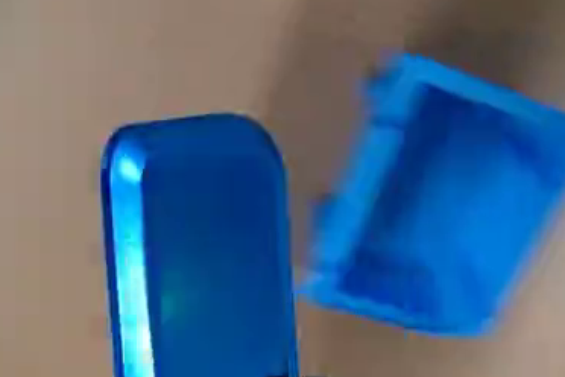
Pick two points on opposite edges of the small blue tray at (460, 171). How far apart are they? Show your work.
Physical span ≈ 12.0 cm
Edge pixels: (347, 168), (532, 244)
Apparent span = √((532 - 347)² + (244 - 168)²) = 200 px
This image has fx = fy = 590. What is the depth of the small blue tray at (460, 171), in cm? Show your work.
Depth = focal length · physical span / apparent span = 590 · 12.0 / 200 = 35.4 cm
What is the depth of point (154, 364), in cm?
17.7
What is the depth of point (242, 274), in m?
0.169
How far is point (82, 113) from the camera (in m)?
0.370
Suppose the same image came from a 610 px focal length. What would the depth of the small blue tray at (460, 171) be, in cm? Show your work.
Depth = focal length · physical span / apparent span = 610 · 12.0 / 200 = 36.6 cm
